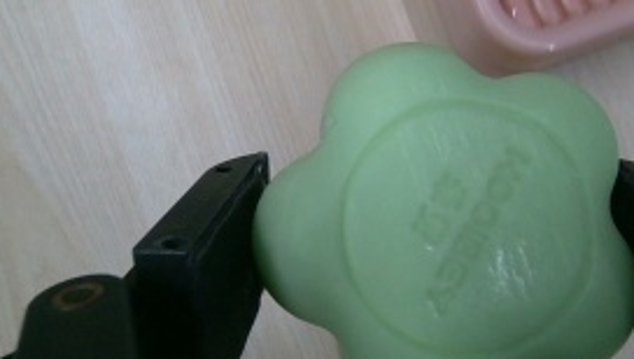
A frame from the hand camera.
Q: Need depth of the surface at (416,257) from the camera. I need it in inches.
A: Close to 2.8 in.
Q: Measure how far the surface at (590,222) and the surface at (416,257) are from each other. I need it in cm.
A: It comes to 2.8 cm.
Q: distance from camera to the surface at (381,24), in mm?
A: About 169 mm from the camera.
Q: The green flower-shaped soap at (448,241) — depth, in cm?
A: Around 7.0 cm.
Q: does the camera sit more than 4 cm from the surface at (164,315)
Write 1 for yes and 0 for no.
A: 1
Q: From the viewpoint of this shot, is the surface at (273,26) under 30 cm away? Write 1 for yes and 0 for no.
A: 1
